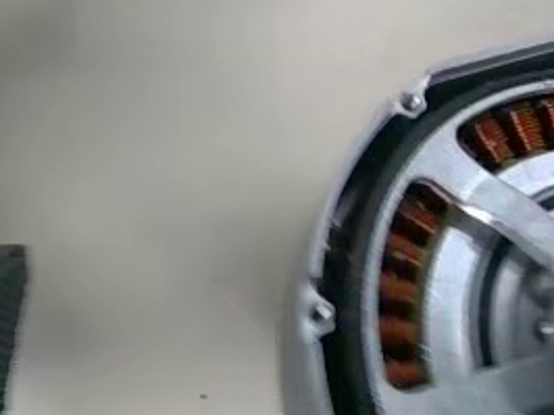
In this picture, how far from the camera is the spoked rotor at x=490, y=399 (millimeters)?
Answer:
Approx. 100 mm.
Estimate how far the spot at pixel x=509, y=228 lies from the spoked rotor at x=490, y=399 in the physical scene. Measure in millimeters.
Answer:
Approx. 21 mm.
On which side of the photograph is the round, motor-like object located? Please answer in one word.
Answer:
Right
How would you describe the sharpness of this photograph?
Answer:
The photograph is somewhat blurry and lacks fine detail.
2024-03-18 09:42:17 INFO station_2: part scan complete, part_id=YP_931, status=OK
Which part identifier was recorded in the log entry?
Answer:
The recorded part identifier was YP_931.
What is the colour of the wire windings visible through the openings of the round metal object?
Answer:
The windings are a reddish-orange copper colour.
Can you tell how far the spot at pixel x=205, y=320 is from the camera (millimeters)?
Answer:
Approx. 148 mm.
